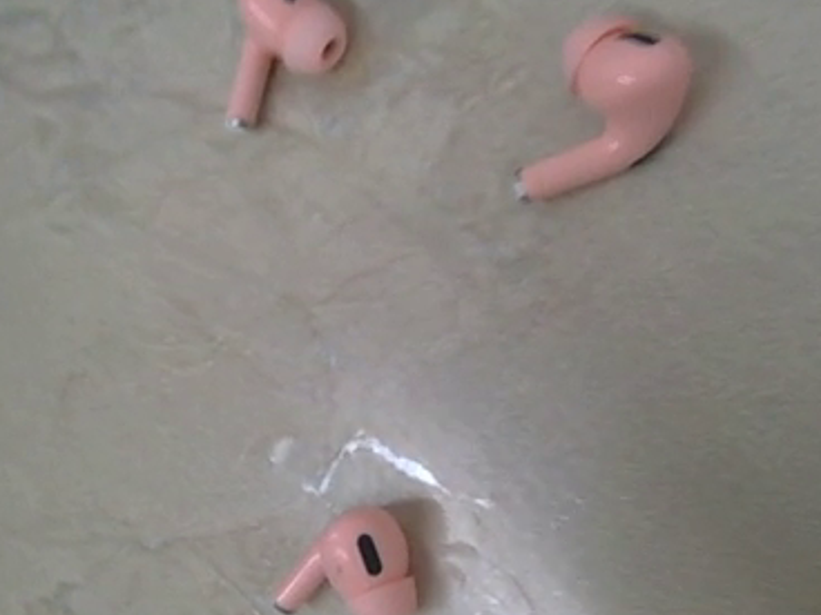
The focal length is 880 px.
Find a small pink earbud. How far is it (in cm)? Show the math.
Pixel: (632, 74)
Edge pixels: (582, 186), (641, 27)
Size in the image = sqrt((641 - 582)^2 + (186 - 27)^2) = 170 px
Real size: about 2.5 cm
Distance = focal length * real size / size in the image = 880 * 2.5 / 170 = 12.9 cm
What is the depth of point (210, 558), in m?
0.19
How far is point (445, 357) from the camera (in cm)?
15.9
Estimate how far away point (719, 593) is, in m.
0.13
